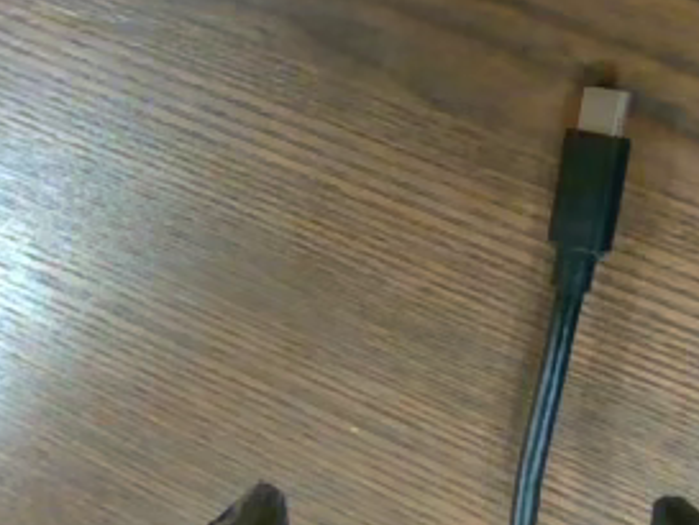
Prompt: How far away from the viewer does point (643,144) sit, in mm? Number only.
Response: 125

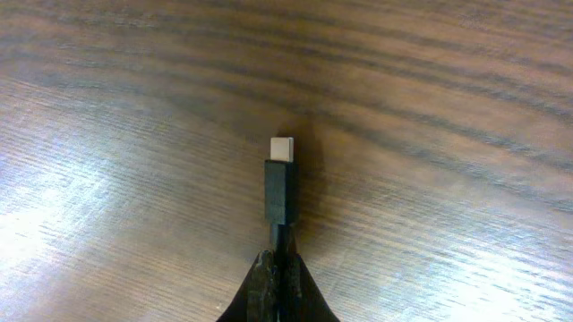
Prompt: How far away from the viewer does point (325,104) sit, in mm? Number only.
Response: 84

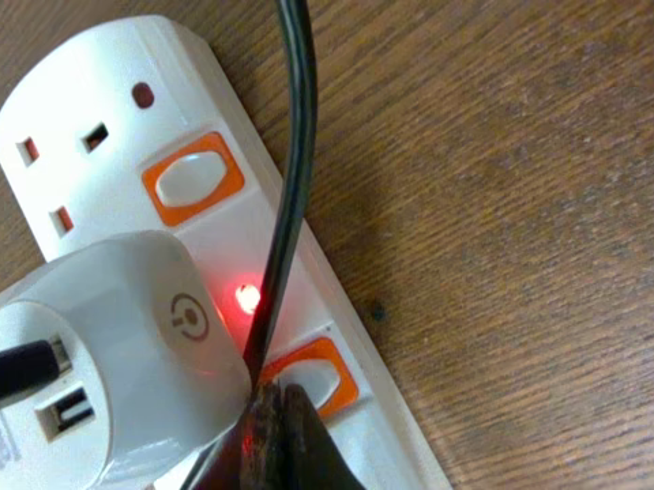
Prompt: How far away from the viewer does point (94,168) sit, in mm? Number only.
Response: 108

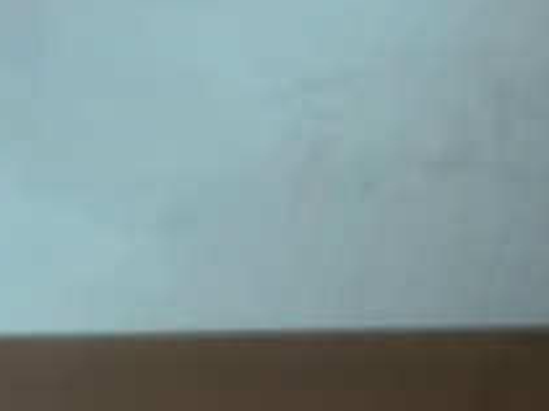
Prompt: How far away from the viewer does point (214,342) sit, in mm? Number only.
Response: 647

